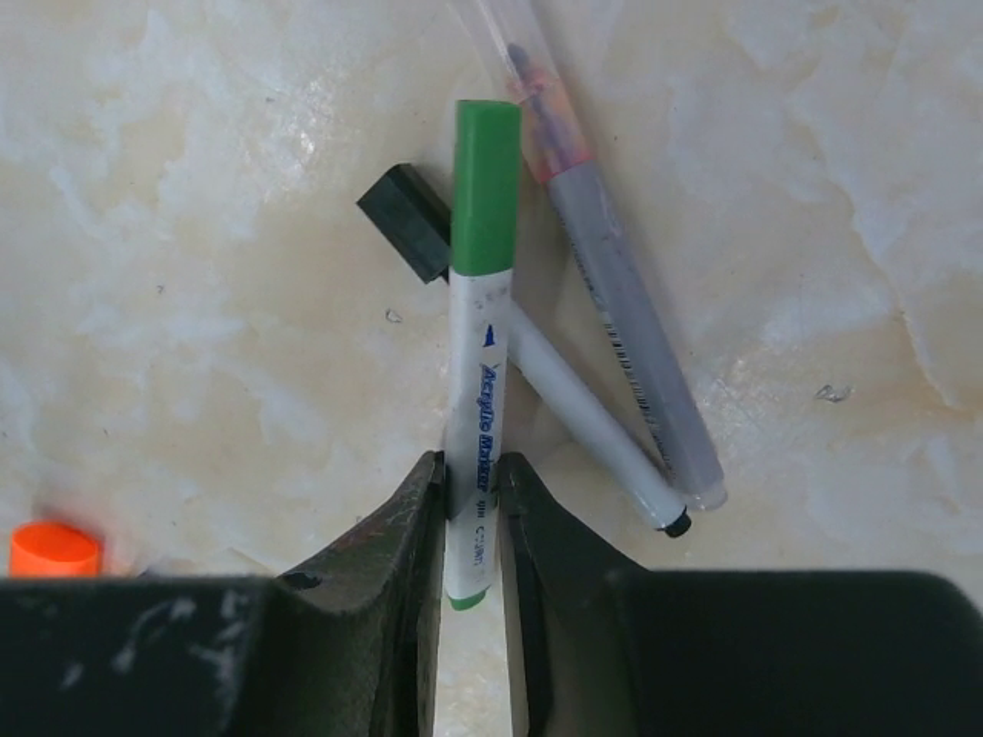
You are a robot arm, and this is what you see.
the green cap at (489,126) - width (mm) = 12
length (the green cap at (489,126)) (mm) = 30
